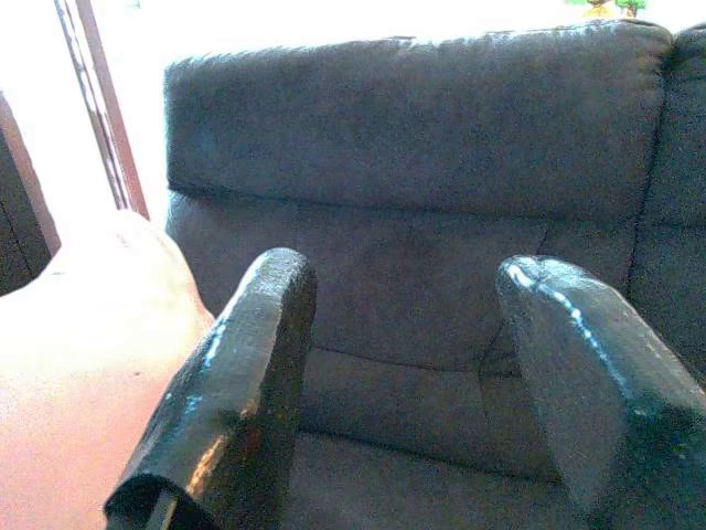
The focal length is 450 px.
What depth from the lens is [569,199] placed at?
0.468 meters

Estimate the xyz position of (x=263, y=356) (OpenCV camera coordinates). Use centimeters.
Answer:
(-1.2, 1.4, 6.1)

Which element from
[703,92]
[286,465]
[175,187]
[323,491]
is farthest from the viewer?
[175,187]

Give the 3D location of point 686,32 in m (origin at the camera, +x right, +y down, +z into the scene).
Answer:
(0.328, -0.219, 0.437)

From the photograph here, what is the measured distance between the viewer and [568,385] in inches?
2.74

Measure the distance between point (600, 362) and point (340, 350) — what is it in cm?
50.5

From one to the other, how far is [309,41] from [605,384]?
1.834ft

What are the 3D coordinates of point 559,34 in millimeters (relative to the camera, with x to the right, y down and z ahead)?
(210, -223, 448)

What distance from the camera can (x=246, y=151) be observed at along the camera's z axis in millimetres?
570

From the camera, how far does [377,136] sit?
0.500 metres

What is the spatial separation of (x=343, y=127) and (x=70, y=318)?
33.3 cm

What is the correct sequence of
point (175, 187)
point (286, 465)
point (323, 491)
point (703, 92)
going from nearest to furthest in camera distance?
point (286, 465) < point (703, 92) < point (323, 491) < point (175, 187)

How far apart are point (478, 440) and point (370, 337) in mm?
171

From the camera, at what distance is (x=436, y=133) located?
18.86 inches

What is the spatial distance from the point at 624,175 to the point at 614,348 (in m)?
0.464

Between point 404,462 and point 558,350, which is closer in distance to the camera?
point 558,350

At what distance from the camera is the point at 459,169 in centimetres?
48.3

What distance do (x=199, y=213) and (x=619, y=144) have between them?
51.4 centimetres

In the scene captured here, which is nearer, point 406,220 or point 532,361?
point 532,361

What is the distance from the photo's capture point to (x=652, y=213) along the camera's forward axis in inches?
18.05

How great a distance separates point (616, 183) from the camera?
0.452 metres

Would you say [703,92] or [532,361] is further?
[703,92]

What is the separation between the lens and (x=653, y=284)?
0.458 m
